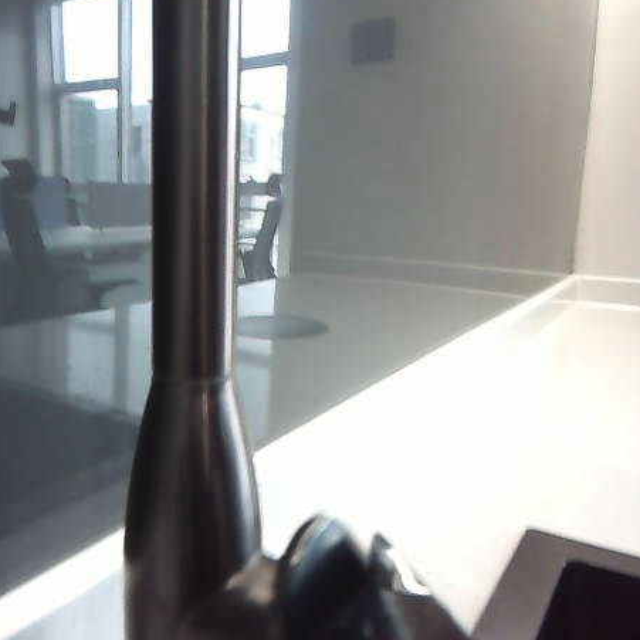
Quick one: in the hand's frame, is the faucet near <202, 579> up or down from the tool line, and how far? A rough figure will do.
Down 3 in
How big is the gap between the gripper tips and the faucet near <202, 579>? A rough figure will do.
Roughly 4 in
